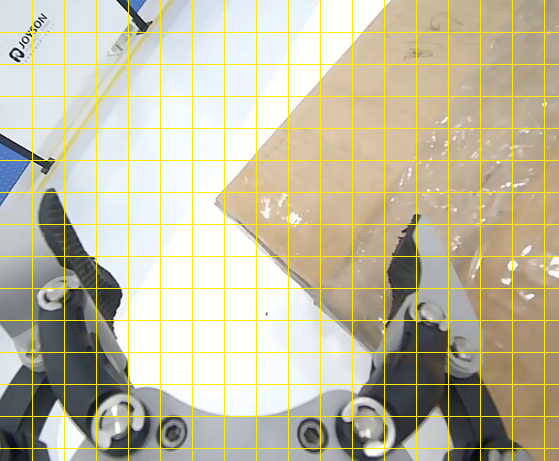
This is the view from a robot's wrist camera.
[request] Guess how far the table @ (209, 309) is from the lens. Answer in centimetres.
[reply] 37.5
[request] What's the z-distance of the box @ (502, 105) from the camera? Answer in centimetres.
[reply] 16.1
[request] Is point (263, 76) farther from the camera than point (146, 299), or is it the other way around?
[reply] point (263, 76)
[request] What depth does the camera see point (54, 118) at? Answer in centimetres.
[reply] 226.3
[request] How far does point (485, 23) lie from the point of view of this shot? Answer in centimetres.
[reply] 18.2
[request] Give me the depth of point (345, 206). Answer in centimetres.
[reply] 17.2
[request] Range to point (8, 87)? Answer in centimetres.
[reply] 196.3
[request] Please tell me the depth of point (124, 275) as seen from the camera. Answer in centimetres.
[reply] 142.4
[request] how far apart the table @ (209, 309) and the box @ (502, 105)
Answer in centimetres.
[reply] 31.8
